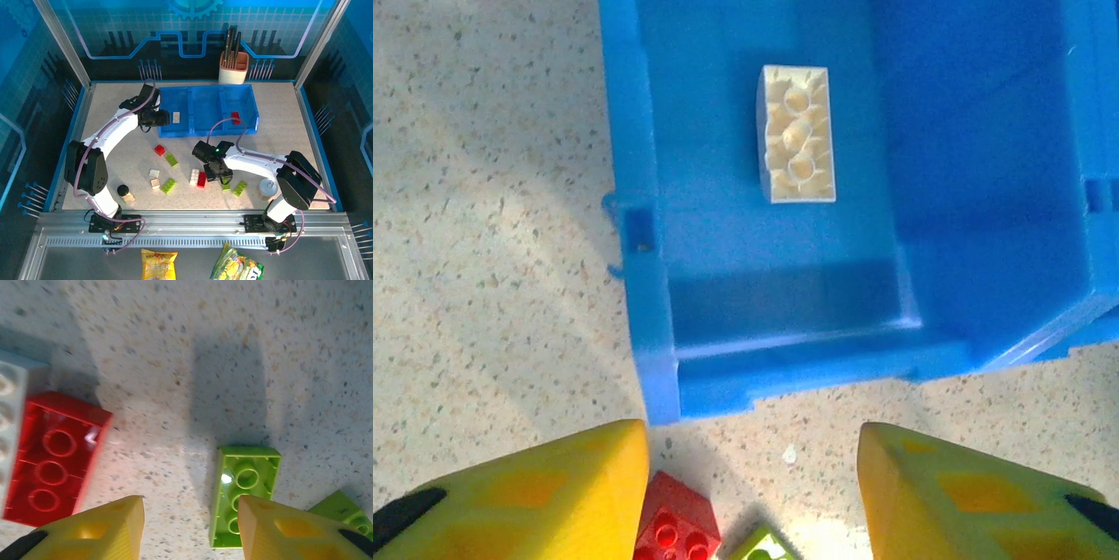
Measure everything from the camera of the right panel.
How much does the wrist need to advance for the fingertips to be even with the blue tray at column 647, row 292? Close to 3.2 cm.
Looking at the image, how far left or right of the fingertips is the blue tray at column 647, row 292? Should be 2.7 cm to the left.
